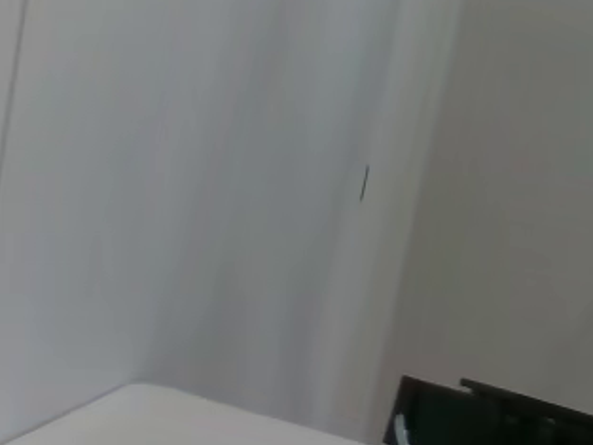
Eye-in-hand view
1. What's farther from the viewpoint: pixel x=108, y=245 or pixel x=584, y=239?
pixel x=584, y=239
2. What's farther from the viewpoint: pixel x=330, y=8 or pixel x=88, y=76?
pixel x=330, y=8
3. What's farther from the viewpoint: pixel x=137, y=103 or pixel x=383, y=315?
pixel x=383, y=315
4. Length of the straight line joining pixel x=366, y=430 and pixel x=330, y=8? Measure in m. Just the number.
0.81
